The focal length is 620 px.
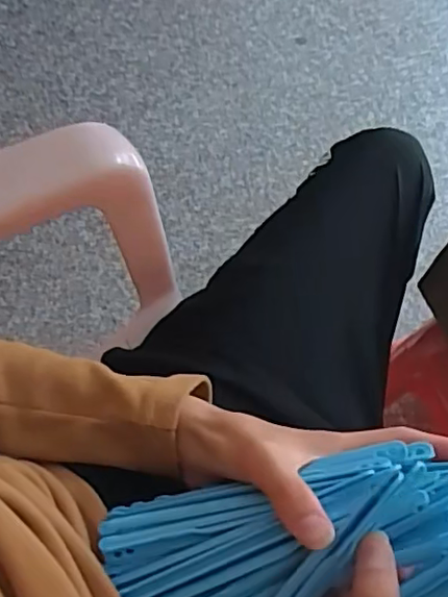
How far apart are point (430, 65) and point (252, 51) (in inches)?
14.24

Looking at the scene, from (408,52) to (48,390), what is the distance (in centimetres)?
120.7

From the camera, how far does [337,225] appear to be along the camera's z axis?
19.76 inches

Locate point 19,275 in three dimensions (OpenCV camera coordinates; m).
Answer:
(-0.327, -0.032, 1.003)

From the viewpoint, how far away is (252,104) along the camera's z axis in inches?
47.94

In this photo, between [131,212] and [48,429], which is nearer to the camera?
[48,429]

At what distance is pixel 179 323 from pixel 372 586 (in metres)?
0.282

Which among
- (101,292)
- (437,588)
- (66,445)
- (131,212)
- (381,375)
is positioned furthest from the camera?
(101,292)

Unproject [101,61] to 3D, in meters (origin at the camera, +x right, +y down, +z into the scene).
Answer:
(-0.237, -0.453, 1.245)

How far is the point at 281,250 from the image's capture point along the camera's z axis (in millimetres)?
491

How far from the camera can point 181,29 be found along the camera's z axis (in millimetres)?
1298

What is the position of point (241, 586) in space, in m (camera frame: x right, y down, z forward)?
(0.008, 0.132, 0.277)

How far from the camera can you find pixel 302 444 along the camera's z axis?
32.1cm

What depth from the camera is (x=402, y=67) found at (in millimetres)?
1299

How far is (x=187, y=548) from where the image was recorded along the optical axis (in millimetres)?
286

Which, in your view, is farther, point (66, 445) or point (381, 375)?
point (381, 375)

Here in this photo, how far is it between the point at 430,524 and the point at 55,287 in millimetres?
820

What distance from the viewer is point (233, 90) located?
4.024 feet

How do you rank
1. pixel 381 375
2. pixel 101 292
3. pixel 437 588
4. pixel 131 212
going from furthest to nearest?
pixel 101 292 → pixel 381 375 → pixel 131 212 → pixel 437 588

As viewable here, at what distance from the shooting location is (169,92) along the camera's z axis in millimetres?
1207

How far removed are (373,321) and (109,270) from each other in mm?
622

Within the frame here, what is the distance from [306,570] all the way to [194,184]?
91.2cm
